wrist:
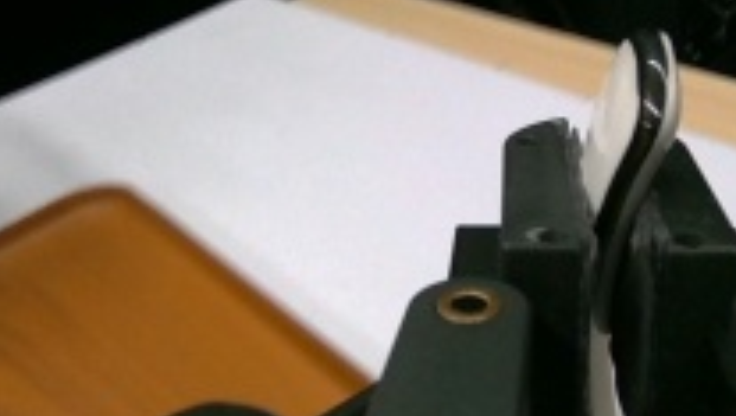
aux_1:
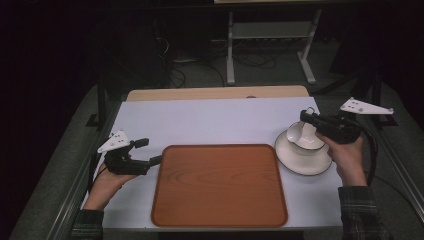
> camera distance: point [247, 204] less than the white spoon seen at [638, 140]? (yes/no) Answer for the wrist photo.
No
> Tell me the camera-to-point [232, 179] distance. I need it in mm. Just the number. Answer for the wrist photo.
503
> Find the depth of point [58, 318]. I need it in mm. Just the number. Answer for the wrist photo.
429
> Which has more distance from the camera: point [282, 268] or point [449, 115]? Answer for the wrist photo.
point [449, 115]
